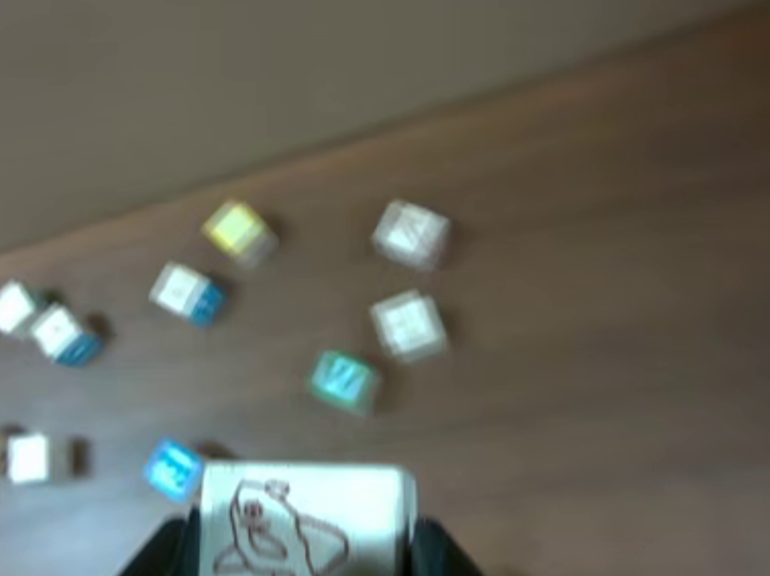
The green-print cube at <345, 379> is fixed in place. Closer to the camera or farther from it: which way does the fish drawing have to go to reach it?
Farther.
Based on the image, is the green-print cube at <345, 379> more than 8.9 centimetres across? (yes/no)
No.
